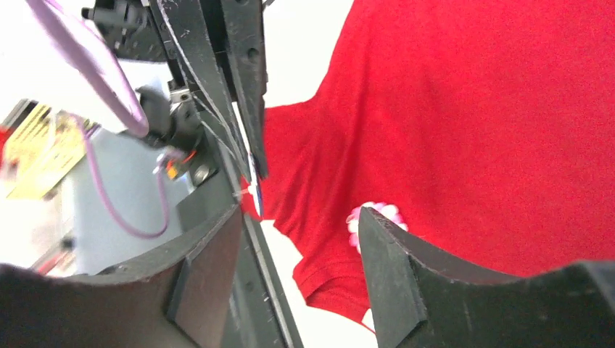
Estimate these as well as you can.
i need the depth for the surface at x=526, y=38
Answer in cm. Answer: 35.6 centimetres.
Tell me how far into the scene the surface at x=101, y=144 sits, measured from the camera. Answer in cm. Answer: 81.7 centimetres.
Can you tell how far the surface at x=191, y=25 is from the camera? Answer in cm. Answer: 17.9 centimetres.
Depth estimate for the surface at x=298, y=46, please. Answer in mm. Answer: 540 millimetres.
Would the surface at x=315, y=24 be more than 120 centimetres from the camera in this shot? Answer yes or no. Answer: No.
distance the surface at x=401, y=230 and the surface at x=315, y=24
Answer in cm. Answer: 50.3 centimetres.
